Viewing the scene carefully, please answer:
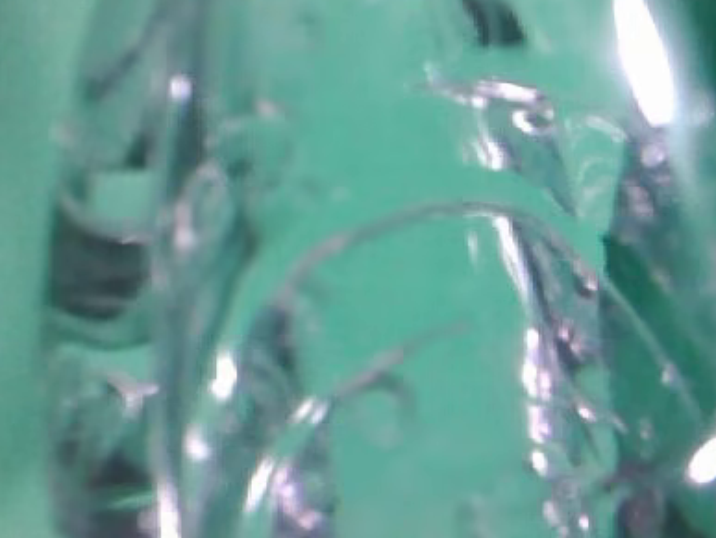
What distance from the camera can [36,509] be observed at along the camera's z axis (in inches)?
6.96

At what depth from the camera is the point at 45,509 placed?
0.585 ft

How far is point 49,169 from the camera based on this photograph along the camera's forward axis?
17.0 cm

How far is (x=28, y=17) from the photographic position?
0.163 metres

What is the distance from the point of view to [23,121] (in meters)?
0.165

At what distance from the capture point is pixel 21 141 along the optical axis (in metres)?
0.165
